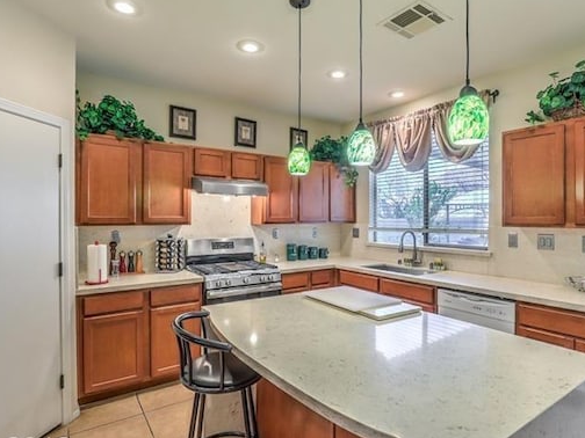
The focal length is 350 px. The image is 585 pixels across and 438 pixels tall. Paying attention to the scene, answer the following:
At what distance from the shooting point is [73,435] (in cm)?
247

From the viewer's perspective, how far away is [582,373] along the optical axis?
123cm

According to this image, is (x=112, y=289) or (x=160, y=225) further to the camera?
(x=160, y=225)

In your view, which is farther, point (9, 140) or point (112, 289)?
point (112, 289)

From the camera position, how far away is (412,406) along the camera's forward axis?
103 cm

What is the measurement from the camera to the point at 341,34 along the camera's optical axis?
8.60ft

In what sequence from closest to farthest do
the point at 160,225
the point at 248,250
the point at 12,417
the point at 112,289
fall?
the point at 12,417 → the point at 112,289 → the point at 160,225 → the point at 248,250

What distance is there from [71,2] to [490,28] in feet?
9.23

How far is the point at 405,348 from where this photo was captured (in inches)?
58.9

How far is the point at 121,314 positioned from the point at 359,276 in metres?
2.35

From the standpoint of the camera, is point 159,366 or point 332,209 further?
point 332,209

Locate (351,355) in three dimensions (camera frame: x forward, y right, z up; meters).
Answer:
(1.42, 0.24, -0.55)

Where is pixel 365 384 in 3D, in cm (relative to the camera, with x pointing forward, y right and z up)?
(117, 24, -56)

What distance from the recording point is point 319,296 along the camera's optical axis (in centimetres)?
237

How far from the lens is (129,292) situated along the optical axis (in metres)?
2.94

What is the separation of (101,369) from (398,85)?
12.2ft

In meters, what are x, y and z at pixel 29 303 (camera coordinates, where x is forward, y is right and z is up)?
(2.36, -1.72, -0.55)

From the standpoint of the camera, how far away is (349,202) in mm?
4841

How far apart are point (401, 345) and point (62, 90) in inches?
112

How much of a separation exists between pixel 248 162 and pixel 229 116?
2.19 ft

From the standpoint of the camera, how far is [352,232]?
4.94m

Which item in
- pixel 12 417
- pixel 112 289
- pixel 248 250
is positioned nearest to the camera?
pixel 12 417

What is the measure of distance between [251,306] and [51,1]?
2285 mm
